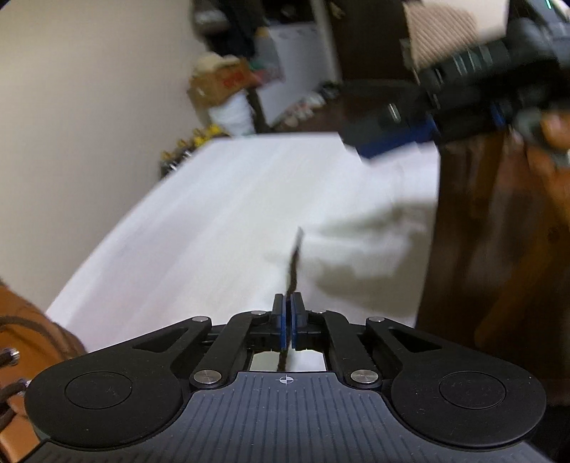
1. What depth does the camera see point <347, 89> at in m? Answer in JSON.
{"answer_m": 2.69}
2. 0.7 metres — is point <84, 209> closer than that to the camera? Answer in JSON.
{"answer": false}
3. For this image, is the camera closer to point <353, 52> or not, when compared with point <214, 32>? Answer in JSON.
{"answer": false}
